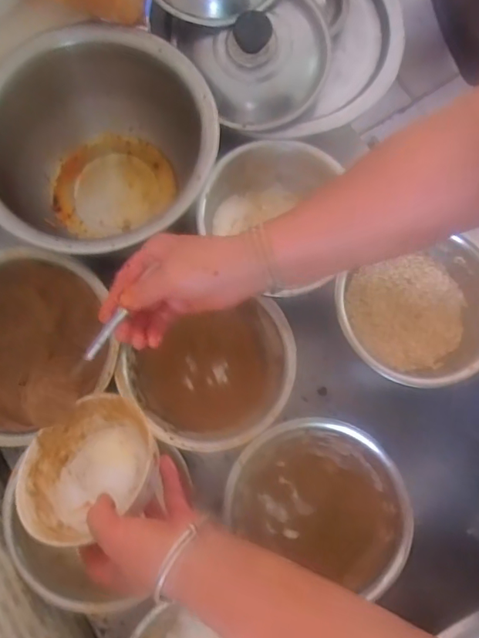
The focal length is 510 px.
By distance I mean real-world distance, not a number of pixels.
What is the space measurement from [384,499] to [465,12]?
4.118 ft

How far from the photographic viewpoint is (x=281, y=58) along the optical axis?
1.978ft

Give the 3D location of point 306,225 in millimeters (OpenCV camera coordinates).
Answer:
(54, -76, 417)

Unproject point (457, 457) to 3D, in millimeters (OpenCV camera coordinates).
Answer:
(258, 164, 622)

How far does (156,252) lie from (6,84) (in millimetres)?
302

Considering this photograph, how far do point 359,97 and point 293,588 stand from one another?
55.6 centimetres

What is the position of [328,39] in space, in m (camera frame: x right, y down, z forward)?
(0.111, -0.348, 0.639)

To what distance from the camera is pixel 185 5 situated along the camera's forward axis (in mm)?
595

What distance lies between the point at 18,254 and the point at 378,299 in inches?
16.93

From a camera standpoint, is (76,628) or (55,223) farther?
(55,223)

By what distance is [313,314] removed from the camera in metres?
0.686

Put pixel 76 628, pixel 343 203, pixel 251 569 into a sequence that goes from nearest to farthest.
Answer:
pixel 251 569 → pixel 343 203 → pixel 76 628

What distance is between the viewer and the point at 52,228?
658 millimetres

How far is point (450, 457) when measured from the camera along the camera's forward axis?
623mm

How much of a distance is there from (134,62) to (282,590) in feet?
1.845

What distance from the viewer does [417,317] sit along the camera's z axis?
0.639 metres

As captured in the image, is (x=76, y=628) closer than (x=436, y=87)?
Yes

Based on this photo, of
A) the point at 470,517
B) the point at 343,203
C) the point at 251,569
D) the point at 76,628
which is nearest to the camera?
the point at 251,569

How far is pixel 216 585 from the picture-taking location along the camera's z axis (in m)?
0.330

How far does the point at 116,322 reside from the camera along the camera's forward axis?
44.4cm

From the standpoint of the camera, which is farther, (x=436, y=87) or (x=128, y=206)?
(x=436, y=87)

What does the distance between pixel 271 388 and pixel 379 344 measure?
0.482 feet

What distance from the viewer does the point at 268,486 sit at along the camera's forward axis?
0.599 metres
